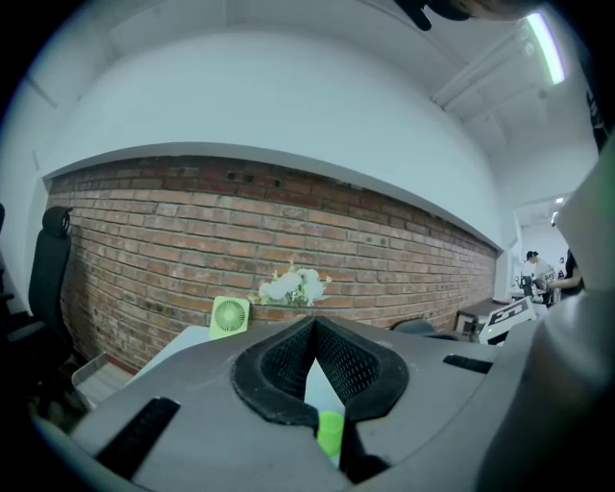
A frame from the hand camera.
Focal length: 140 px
Let me know how far beyond point x=247, y=253 point x=434, y=244 sits along the viewing direction. A rough figure will do.
Answer: about 10 in
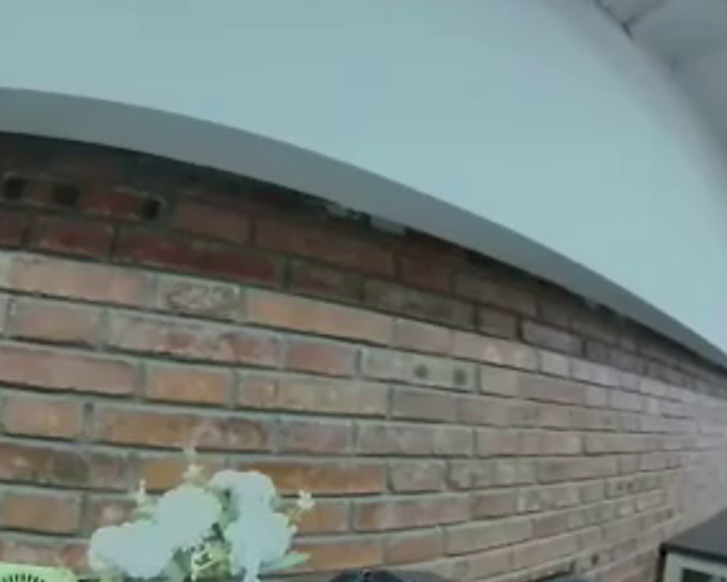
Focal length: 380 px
Let me know how far beyond point x=172, y=205 point x=552, y=532 sits along the viewing direction. A rough figure will do.
Answer: about 6 in
